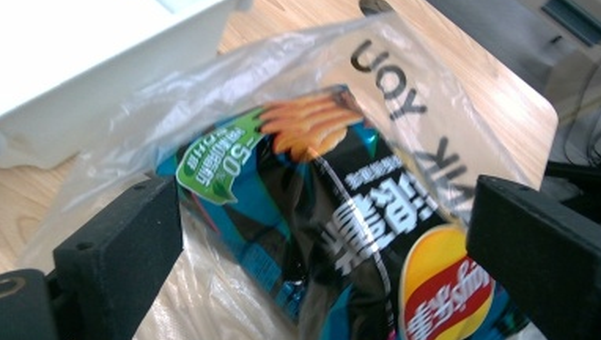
| distance camera to point x=496, y=162 | 22.6 cm |
| point x=236, y=320 depth (from camera) | 19.9 cm |
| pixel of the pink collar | No pink collar visible |
| can see the snack packet | True |
